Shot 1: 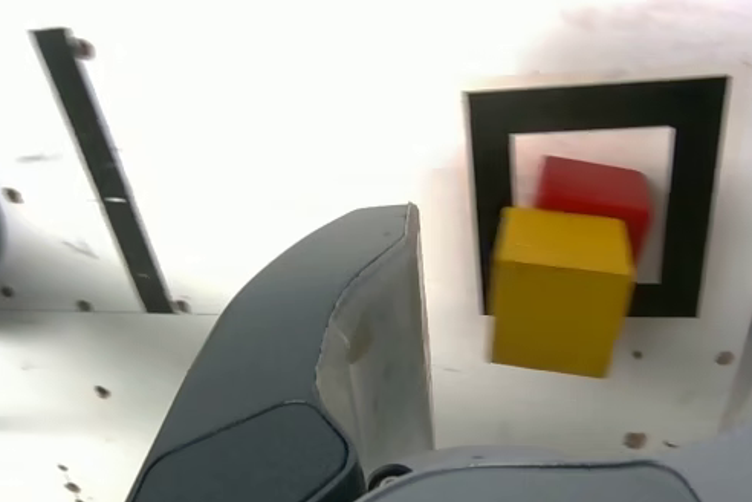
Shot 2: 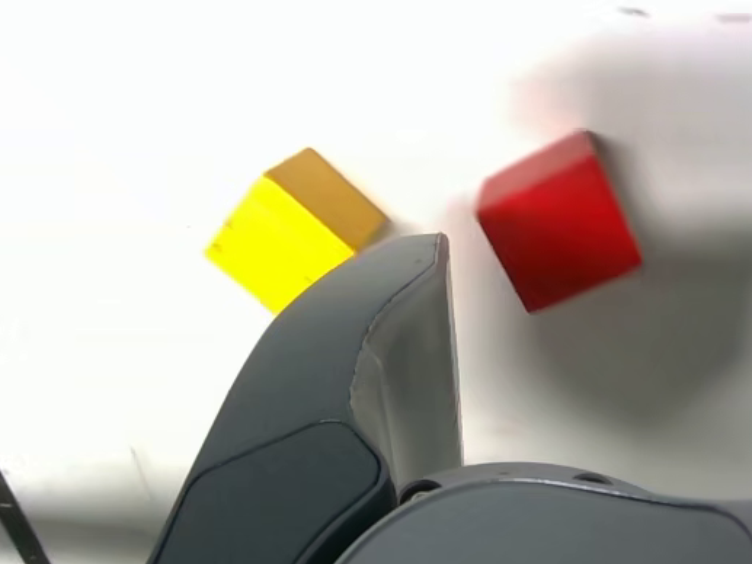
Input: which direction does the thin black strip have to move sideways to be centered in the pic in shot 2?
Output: Right
